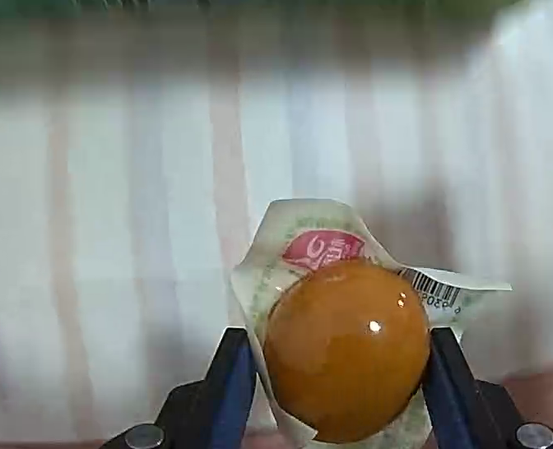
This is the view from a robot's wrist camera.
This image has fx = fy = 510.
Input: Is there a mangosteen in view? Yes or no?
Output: no
